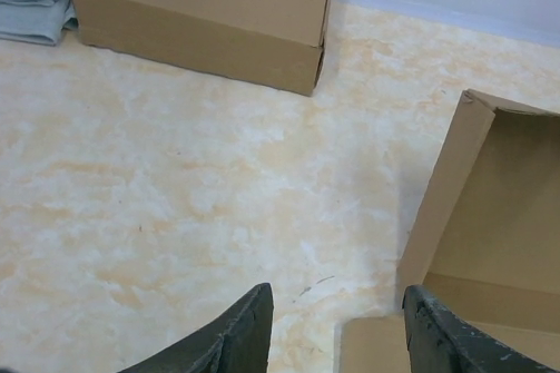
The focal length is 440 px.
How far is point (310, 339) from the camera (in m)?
0.385
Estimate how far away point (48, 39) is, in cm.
45.5
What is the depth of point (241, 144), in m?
0.461
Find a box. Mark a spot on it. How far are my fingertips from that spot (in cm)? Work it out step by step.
Where the fingertips would meet: at (343, 297), depth ≈ 14.9 cm
Box: at (252, 28), depth ≈ 45.5 cm
Forward = object depth - fingertip depth = 45.5 - 14.9 = 30.6 cm
Right of the fingertips ≈ -9.5 cm
Down from the fingertips ≈ -24.4 cm
Straight-line distance = √(forward² + right² + down²) = √(30.6² + (-9.5)² + (-24.4)²) = 40.3 cm
